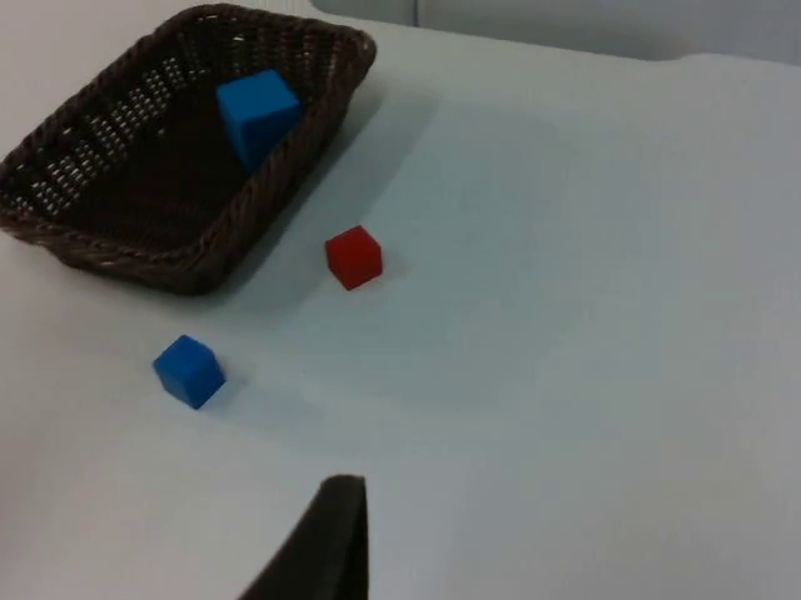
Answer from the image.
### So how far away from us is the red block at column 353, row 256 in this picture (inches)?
20.4

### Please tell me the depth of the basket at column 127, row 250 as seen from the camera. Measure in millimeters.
481

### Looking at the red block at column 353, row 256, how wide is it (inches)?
1.6

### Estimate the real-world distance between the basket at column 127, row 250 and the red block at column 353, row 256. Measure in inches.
5.7

